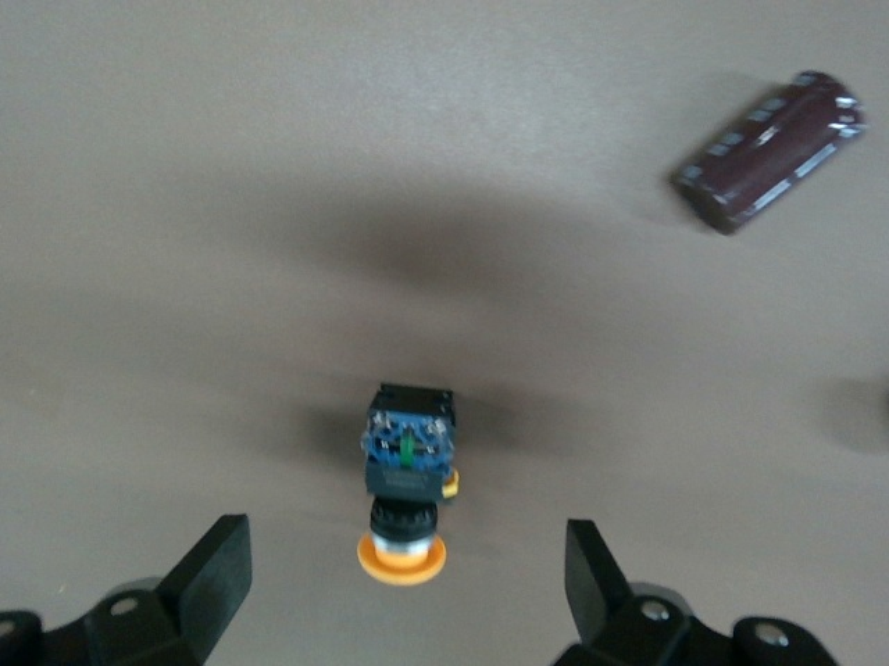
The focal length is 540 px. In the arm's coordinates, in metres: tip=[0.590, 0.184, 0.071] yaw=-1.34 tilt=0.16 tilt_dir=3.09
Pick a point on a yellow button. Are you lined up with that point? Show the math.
Yellow button: pixel (406, 479)
Spot straight below the gripper: (425, 450)
Offset right in the picture ≈ -0.007 m
Offset up in the picture ≈ -0.012 m
Picture right, in the arm's axes = (cos(yaw), sin(yaw)) = (cos(-1.34), sin(-1.34)) = (0.229, -0.973)
Picture up, in the arm's axes = (-sin(yaw), cos(yaw)) = (0.973, 0.229)
Move = offset right × picture right + offset up × picture up = -0.007 × (0.229, -0.973) + (-0.012) × (0.973, 0.229) = (-0.013, 0.004) m
New position = tip + move = (0.590, 0.184) + (-0.013, 0.004) = (0.577, 0.188) m
Distance to move = √((-0.013)² + 0.004²) = 0.014 m
Lined up (within 0.02 m)? 0.014 < 0.02, so yes
